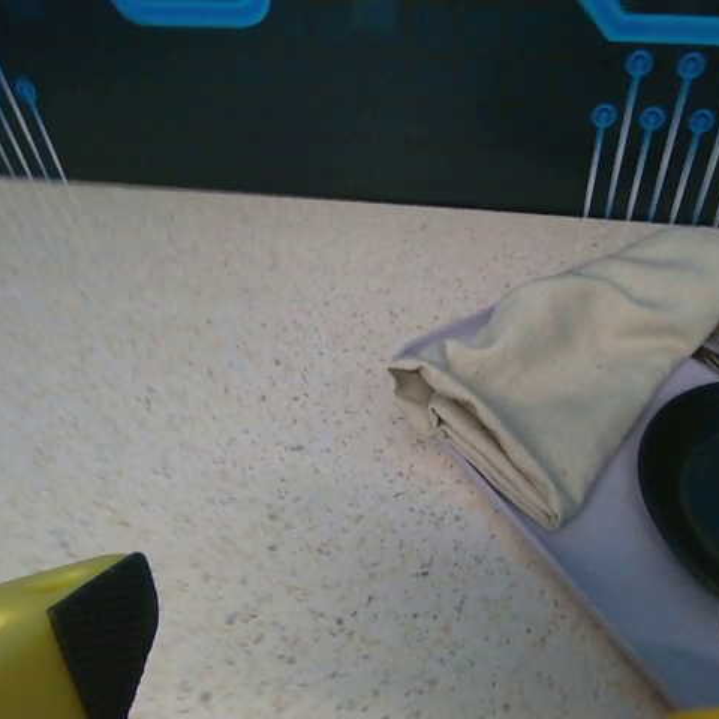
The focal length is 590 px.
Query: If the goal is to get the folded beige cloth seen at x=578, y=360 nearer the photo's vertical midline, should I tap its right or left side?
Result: right
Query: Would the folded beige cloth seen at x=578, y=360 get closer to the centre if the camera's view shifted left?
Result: no
